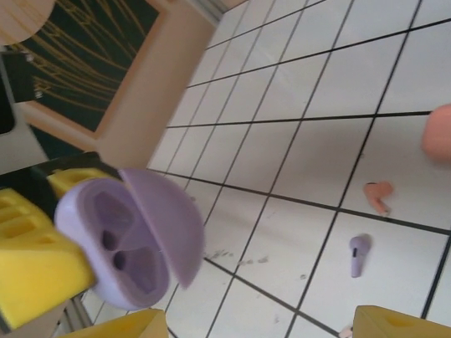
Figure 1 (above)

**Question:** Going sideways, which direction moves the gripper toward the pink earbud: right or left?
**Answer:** Right.

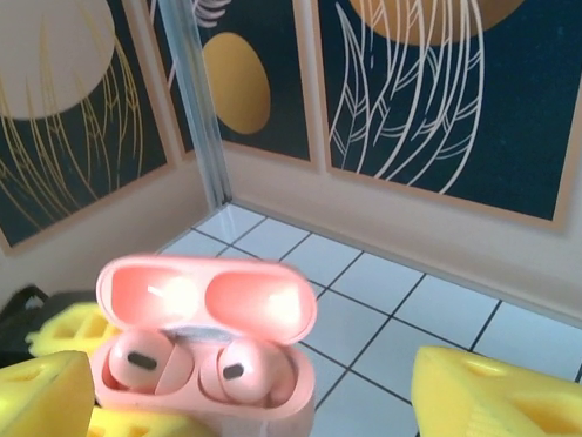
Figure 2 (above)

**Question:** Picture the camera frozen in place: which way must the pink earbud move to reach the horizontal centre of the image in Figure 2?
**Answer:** Right.

